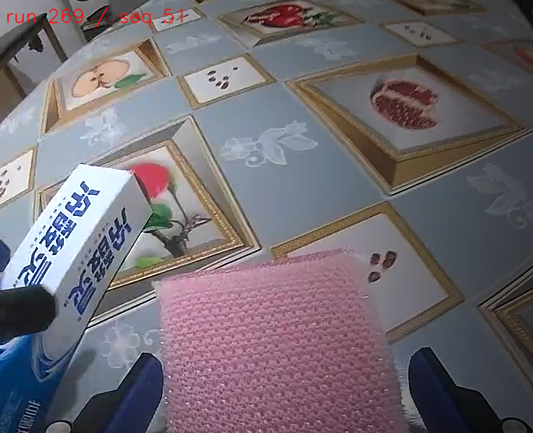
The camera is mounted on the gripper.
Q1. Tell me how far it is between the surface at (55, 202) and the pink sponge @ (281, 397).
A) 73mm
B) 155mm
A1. B)

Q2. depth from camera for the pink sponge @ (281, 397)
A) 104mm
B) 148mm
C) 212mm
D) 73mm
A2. A)

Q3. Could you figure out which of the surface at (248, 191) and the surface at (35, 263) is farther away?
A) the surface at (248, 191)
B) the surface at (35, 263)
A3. A)

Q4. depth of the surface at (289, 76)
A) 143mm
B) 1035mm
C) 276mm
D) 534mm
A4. C)

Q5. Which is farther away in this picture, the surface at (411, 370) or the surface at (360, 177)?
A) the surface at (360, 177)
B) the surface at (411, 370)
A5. A)

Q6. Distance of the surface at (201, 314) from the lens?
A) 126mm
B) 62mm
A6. A)

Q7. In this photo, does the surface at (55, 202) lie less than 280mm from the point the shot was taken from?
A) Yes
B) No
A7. A)

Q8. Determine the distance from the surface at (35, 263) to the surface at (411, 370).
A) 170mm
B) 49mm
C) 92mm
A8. A)

